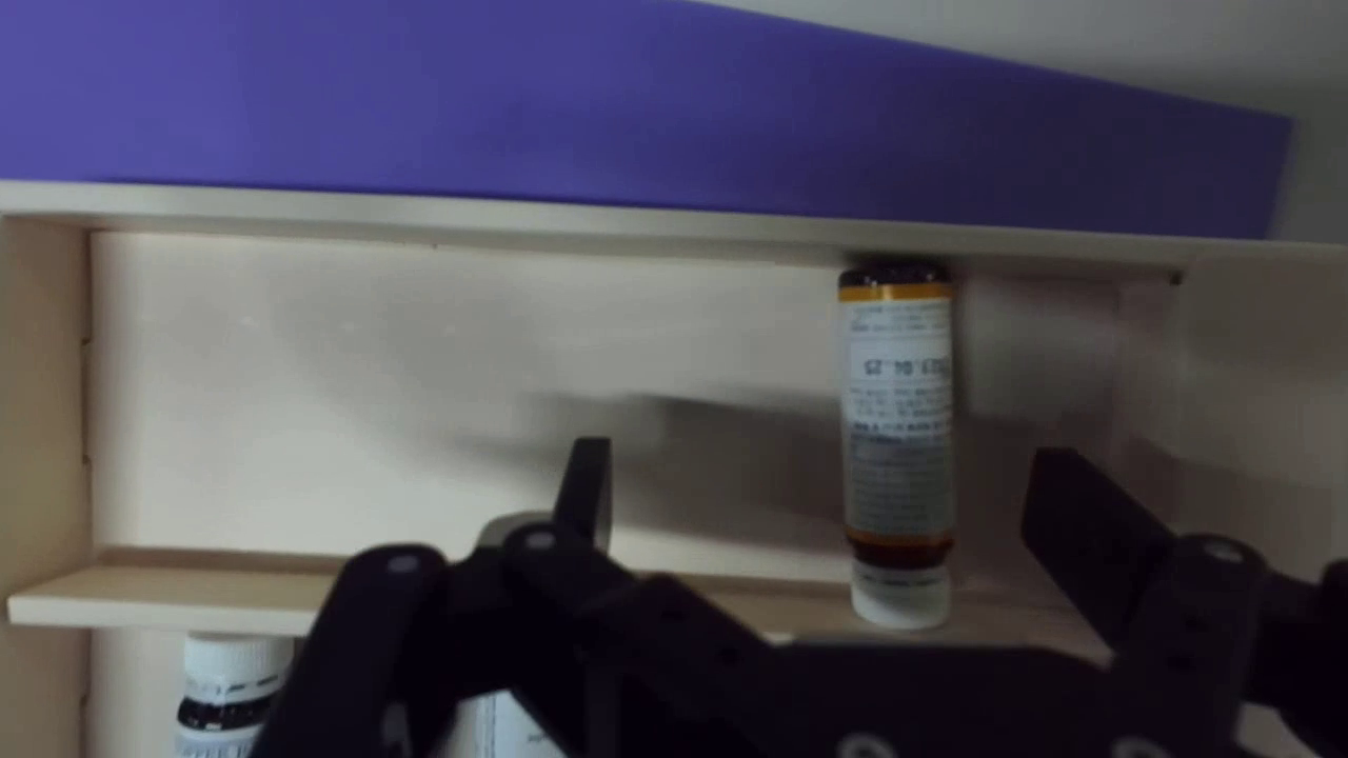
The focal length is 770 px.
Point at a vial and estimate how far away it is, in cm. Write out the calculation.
Location: (896, 296)
Edges: (895, 262), (897, 628)
Size in the image = √((897 - 895)² + (628 - 262)²) = 366 px
Physical size ≈ 8.1 cm
Distance = focal length · physical size / size in the image = 770 · 8.1 / 366 = 17.0 cm
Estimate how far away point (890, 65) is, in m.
0.180
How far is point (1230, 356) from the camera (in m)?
0.168
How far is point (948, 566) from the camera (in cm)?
18.8
